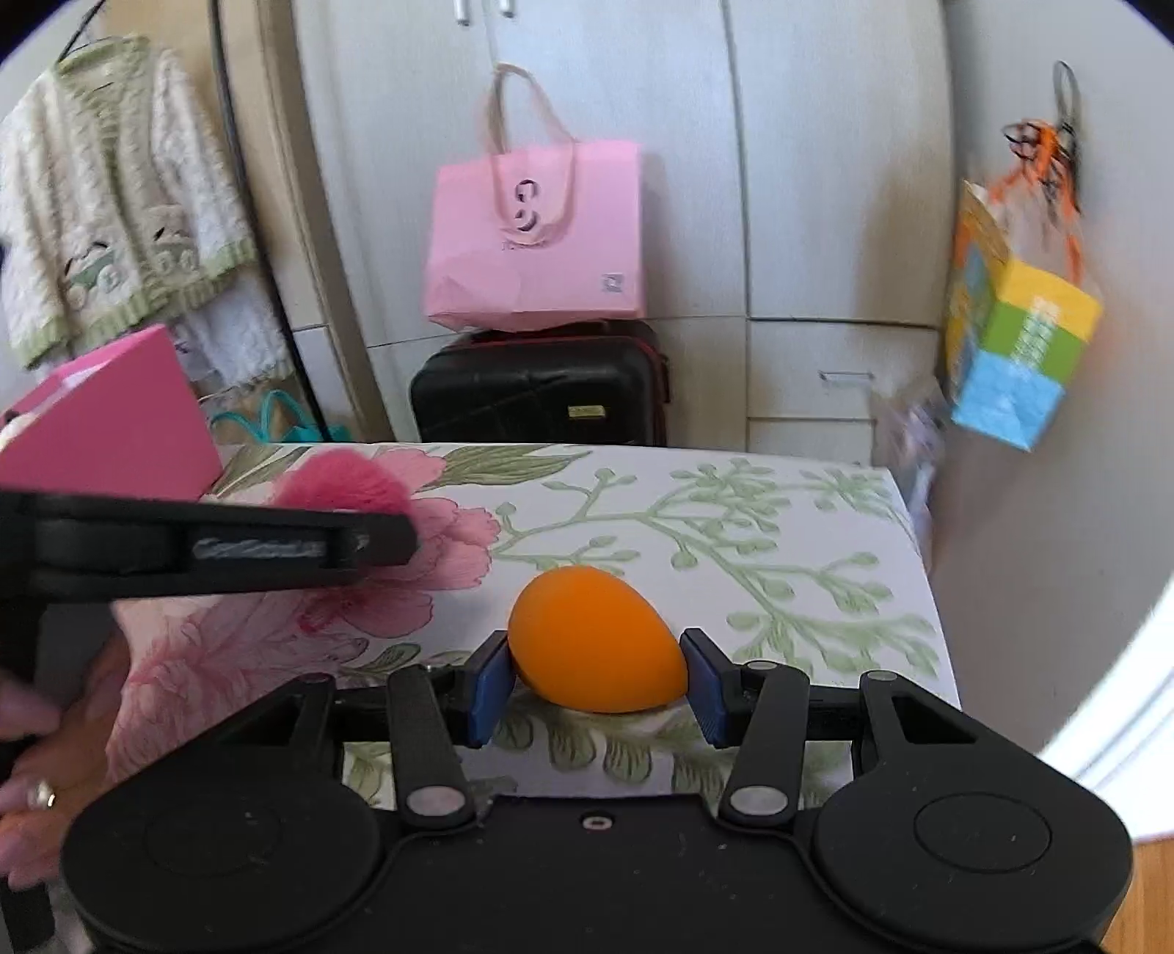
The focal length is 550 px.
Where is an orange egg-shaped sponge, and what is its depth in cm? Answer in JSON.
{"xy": [588, 643], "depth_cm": 13.2}
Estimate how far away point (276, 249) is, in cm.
94.0
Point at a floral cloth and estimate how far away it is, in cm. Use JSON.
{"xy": [792, 561], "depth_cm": 19.8}
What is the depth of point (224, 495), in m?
0.281
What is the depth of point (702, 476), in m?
0.246
